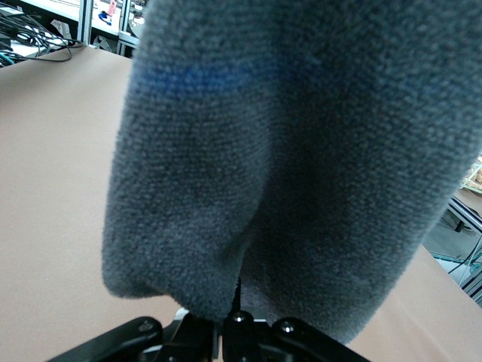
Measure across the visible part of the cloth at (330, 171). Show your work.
Physical size ≈ 10.0 cm
Edge pixels: (111, 171), (466, 171)
Apparent size = 466 − 111 = 355 px
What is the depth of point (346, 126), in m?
0.085
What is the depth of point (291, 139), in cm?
9.7
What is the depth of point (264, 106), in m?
0.087
